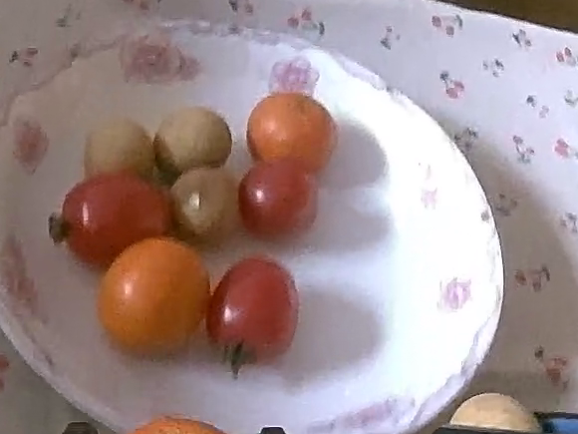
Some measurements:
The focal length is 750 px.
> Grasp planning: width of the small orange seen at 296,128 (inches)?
Around 1.3 inches, I'd say.
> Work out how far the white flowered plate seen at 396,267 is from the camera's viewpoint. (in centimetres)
The depth is 27.0 centimetres.
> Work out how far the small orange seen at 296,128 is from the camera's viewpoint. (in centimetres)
Roughly 27.0 centimetres from the viewpoint.
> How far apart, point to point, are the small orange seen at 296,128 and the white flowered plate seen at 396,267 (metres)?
I'd say 0.064 metres.
